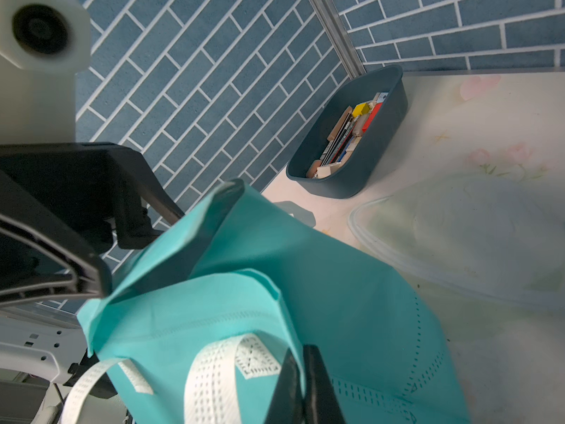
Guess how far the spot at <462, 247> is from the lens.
10 in
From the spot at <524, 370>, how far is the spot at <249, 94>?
26 in
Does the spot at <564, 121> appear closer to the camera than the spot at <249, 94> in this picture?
yes
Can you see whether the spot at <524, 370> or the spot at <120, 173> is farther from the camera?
the spot at <524, 370>
